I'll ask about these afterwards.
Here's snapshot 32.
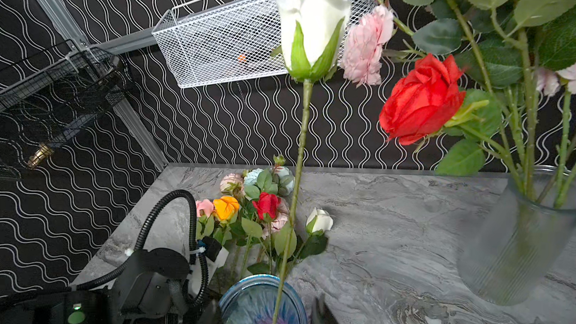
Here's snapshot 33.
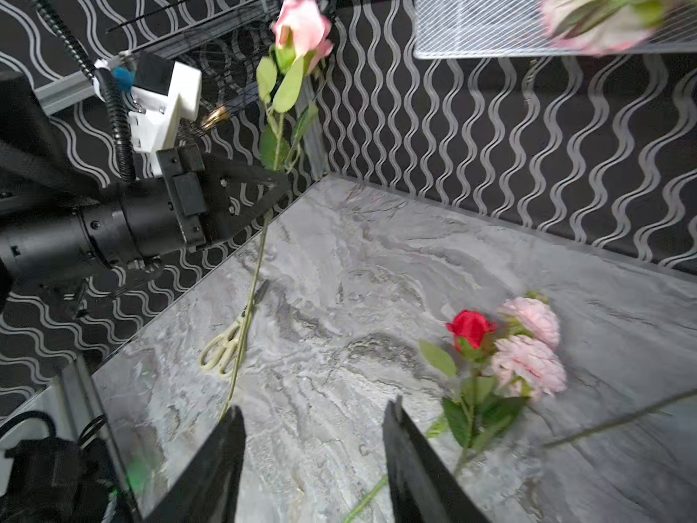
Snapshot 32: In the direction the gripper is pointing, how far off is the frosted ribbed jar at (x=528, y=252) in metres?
0.160

